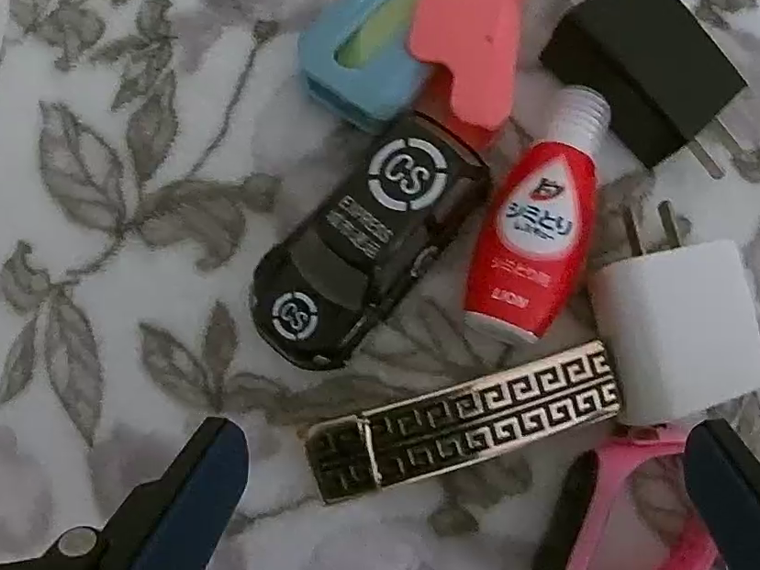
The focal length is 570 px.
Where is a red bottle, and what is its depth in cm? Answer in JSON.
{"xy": [539, 244], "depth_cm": 13.4}
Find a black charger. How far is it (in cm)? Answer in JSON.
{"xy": [649, 65], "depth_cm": 14.1}
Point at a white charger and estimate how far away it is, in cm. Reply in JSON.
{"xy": [681, 336], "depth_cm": 12.8}
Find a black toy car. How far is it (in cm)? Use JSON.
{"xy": [369, 258], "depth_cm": 12.3}
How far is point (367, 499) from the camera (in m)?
0.135
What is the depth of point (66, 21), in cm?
15.0
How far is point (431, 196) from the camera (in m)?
0.127
